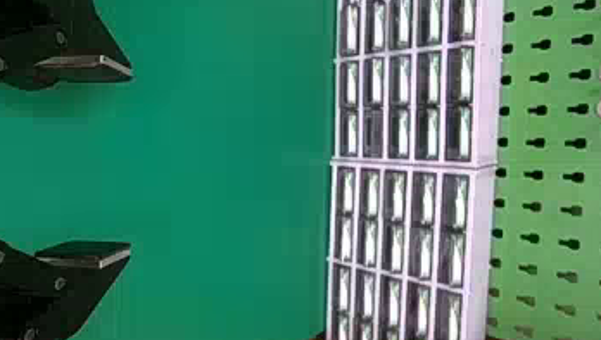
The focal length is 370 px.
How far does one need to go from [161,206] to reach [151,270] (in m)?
0.067

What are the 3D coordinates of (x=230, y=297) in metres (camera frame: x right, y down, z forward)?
(-0.089, 0.162, 0.472)

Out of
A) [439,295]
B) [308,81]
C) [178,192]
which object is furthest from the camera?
[308,81]

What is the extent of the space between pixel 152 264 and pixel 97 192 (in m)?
0.097

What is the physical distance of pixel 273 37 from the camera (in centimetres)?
50.8

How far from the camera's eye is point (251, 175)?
0.490m

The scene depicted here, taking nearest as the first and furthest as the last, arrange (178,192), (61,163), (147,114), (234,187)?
(61,163), (147,114), (178,192), (234,187)

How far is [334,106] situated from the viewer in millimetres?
618

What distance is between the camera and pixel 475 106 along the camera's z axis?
0.490m

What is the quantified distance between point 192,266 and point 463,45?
439 millimetres

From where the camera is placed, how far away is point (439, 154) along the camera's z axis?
0.516 meters

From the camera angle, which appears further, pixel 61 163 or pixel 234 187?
pixel 234 187

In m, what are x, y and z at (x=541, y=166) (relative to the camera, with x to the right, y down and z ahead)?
(0.368, -0.005, 0.577)

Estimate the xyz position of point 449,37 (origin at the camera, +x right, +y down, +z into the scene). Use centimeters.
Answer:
(20.0, -17.9, 50.1)

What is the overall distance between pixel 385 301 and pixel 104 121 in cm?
45.8

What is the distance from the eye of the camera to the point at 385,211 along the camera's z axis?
0.561 metres

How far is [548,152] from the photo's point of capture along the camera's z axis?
0.571 metres

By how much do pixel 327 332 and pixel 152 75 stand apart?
0.491 m

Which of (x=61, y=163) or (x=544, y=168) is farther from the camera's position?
(x=544, y=168)

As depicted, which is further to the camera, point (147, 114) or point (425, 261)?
point (425, 261)

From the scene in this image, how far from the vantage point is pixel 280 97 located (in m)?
0.524

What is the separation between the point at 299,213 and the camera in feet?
1.872

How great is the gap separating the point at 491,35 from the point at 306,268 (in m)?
0.444
